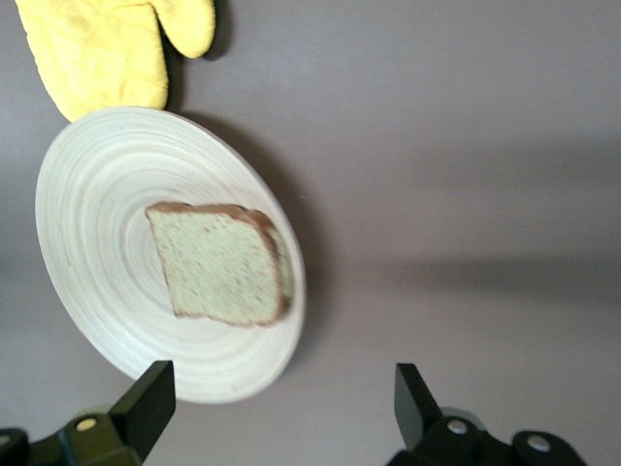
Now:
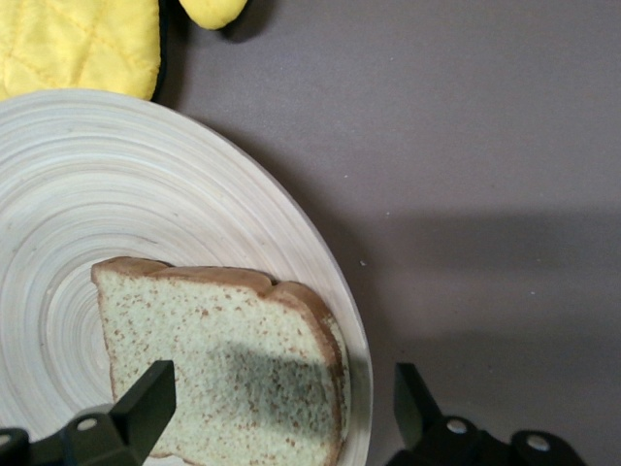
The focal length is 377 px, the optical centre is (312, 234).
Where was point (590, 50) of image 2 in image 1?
[422, 53]
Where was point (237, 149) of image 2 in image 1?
[212, 136]
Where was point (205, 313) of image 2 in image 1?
[208, 230]
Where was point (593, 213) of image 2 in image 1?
[434, 157]
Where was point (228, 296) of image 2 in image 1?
[218, 220]
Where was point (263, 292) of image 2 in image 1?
[234, 216]
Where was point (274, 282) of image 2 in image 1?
[243, 211]
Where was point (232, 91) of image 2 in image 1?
[214, 93]
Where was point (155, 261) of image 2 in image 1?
[180, 203]
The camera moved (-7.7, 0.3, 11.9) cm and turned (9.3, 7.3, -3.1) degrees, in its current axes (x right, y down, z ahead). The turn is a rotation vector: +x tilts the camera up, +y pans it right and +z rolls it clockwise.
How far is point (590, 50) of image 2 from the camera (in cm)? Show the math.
Same point in image 1: (422, 53)
Lens distortion: small
Without the rotation = (422, 53) rotated by (-9.3, -7.3, 3.1) degrees = (374, 132)
Parallax in x = 374 - 590 = -216 px
Pixels from centre = 374 - 312 = 62 px
Depth = (focal length · move right - pixels from centre · move ahead) / parallax = (377 · (-7.7) - 62 · 11.9) / (-216) = (-2902.9 - 737.8) / (-216) = -3640.7 / (-216) = 16.9 cm
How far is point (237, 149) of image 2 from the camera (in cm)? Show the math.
Same point in image 1: (212, 136)
Lens distortion: small
Without the rotation = (212, 136) rotated by (-9.3, -7.3, 3.1) degrees = (166, 190)
Parallax in x = 166 - 237 = -71 px
Pixels from centre = 166 - 312 = -146 px
Depth = (focal length · move right - pixels from centre · move ahead) / parallax = (377 · (-7.7) - (-146) · 11.9) / (-71) = (-2902.9 - (-1737.4)) / (-71) = -1165.5 / (-71) = 16.4 cm
